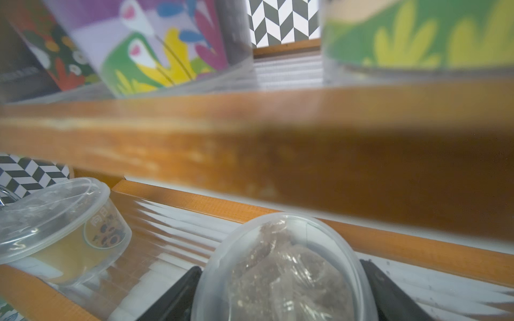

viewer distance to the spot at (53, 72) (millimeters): 83
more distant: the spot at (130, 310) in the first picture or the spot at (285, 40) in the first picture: spot at (285, 40) in the first picture
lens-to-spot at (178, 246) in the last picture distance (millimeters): 177
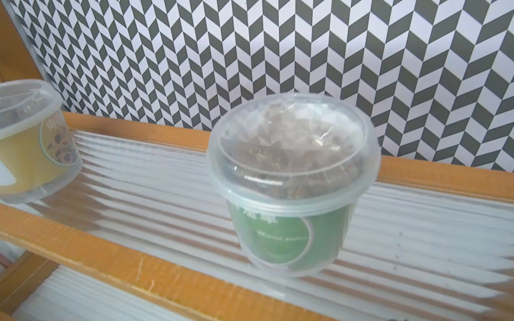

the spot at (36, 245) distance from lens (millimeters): 149
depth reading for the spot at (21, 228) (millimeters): 159
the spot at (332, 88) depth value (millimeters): 428
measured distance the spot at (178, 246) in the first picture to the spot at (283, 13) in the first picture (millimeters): 341
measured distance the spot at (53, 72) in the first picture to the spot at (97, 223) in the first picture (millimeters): 125
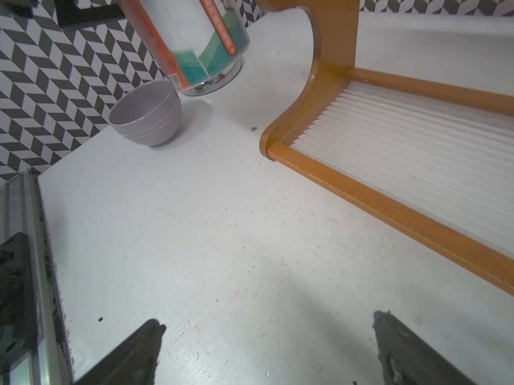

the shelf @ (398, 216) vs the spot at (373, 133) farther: spot at (373, 133)
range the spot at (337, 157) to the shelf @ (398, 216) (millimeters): 92
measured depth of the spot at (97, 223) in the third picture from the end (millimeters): 158
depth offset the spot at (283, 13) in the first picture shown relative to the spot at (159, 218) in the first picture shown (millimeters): 78
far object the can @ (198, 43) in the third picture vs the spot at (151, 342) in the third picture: can @ (198, 43) in the third picture
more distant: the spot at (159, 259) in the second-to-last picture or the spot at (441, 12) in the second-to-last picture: spot at (441, 12) in the second-to-last picture
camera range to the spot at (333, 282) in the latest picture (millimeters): 185
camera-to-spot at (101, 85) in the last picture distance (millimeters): 488
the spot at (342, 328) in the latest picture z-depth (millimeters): 165
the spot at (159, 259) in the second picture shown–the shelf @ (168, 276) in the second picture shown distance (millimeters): 13
